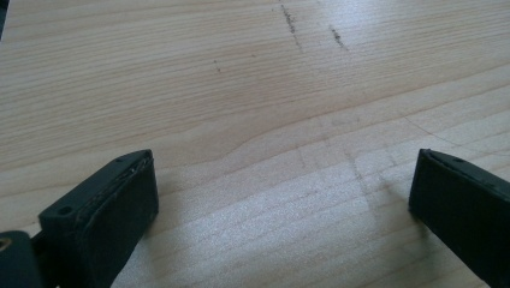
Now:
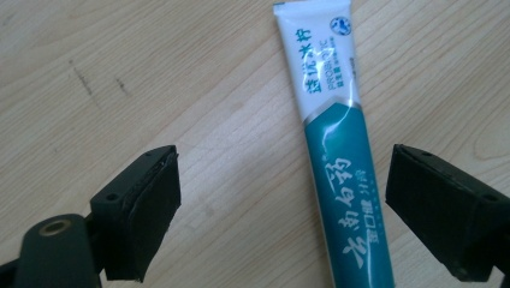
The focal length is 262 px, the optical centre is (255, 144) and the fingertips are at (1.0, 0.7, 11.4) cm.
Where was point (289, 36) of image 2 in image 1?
out of view
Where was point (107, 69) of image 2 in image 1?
[323, 17]
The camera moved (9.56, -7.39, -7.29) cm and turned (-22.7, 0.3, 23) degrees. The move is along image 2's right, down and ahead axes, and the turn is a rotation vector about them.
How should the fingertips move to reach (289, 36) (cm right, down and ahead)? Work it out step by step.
Match in image 1: out of view, so can't triangulate
Depth by eye ≈ 15.0 cm
Right of the camera = (x − centre x) × depth / focal length = (289 − 255) × 15.0 / 262 = 1.9 cm
Down from the camera = (y − centre y) × depth / focal length = (36 − 144) × 15.0 / 262 = -6.2 cm
From the fingertips = (right, down, depth) − fingertips = (1.9, -6.2, 15.0) − (1.0, 0.7, 11.4) = (0.9, -6.9, 3.6) cm
Between the fingers? no
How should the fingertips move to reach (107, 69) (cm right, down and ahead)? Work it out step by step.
Match in image 1: (323, 17)
Lens distortion: small
With the camera's turn undone = (323, 17) rotated by (22.7, -0.3, -23) degrees = (245, -176)
Shift in y = -176 − 69 = -245 px
Pixels from centre = -176 − 144 = -320 px
Depth = (focal length × move down − pixels from centre × move ahead) / shift = (262 × (-7.39) − (-320) × (-7.29)) / (-245) = (-1936.18 − 2332.8) / (-245) = -4268.98 / (-245) = 17.4 cm
Right of the camera = (x − centre x) × depth / focal length = (107 − 255) × 17.4 / 262 = -9.8 cm
Down from the camera = (y − centre y) × depth / focal length = (69 − 144) × 17.4 / 262 = -5.0 cm
From the fingertips = (right, down, depth) − fingertips = (-9.8, -5.0, 17.4) − (1.0, 0.7, 11.4) = (-10.8, -5.7, 6.0) cm
Between the fingers? no
